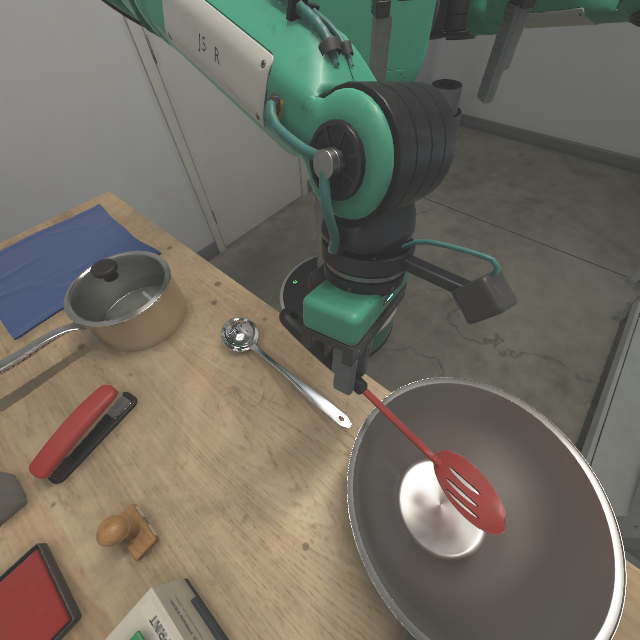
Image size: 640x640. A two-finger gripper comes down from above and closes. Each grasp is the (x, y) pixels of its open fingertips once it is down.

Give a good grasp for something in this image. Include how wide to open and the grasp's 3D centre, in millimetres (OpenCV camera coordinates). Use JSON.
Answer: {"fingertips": [[96, 556], [143, 506]], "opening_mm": 64, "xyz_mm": [-242, 255, 365]}

